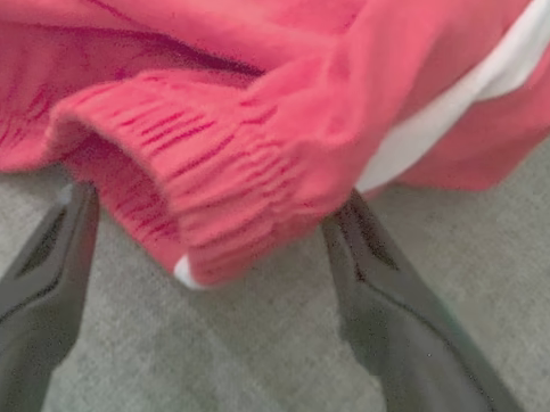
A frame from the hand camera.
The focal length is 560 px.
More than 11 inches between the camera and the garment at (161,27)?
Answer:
No
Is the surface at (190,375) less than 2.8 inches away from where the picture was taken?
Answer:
No
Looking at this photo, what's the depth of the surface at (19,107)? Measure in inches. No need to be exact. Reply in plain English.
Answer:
The depth of the surface at (19,107) is 5 inches.
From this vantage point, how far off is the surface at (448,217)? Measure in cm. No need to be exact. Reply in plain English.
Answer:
The camera is separated from the surface at (448,217) by 18 centimeters.
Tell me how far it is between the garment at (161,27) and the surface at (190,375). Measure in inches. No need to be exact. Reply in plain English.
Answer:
From the garment at (161,27) to the surface at (190,375) it is 3 inches.
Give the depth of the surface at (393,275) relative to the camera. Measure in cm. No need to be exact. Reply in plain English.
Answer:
The surface at (393,275) appears at a camera distance of 8 centimeters.
